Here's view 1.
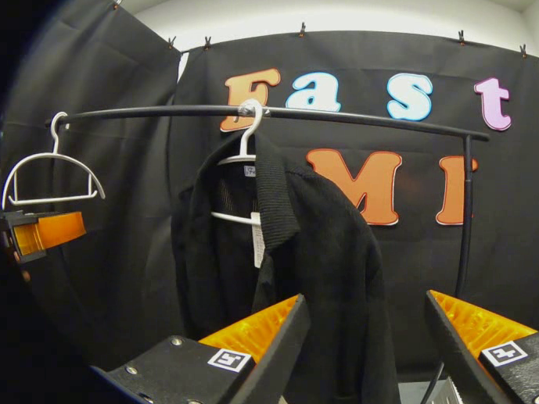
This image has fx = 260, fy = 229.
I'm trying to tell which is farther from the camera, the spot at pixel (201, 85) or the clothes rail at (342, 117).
I'd go with the spot at pixel (201, 85).
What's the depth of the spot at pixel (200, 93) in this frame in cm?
The camera is 119.7 cm from the spot at pixel (200, 93).
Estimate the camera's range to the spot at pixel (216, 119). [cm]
118.7 cm.
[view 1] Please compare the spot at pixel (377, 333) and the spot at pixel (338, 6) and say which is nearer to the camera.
Should be the spot at pixel (377, 333).
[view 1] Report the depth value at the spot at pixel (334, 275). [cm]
I'd say 27.6 cm.
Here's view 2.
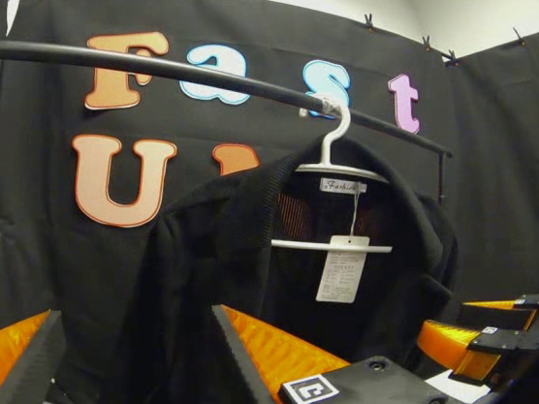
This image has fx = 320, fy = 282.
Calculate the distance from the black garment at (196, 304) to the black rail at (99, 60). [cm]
The distance is about 32.6 cm.
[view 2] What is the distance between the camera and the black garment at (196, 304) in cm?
Depth: 35.9 cm.
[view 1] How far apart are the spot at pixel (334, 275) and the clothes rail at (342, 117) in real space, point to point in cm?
Best guess: 29.8 cm.
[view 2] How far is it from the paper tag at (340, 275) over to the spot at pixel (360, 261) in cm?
They're about 3.2 cm apart.
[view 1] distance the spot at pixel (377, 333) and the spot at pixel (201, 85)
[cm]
I'd say 139.6 cm.
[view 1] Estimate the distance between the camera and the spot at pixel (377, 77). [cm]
I'd estimate 93.5 cm.
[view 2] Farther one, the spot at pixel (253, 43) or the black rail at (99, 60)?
It would be the spot at pixel (253, 43).
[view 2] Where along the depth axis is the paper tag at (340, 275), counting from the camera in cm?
Its depth is about 37.2 cm.
